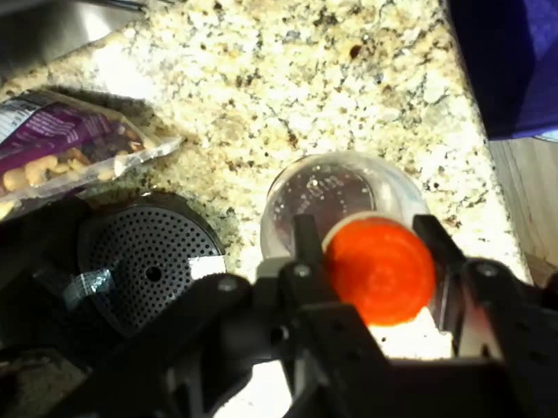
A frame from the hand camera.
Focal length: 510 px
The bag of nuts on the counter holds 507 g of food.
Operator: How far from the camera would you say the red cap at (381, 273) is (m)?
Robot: ~0.145 m.
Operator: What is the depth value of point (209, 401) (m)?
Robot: ~0.114 m.
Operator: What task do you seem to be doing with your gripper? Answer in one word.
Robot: Grasping
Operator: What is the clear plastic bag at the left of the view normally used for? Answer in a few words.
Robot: Packaging and storing food
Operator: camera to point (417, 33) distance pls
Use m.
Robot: ~0.380 m.
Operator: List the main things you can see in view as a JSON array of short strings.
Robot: ["speckled stone counter", "bag of nuts", "round black perforated object", "clear round container", "orange-red round object", "black gripper", "blue object"]
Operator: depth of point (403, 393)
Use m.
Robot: ~0.079 m.
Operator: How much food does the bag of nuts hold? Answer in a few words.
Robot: 507 g
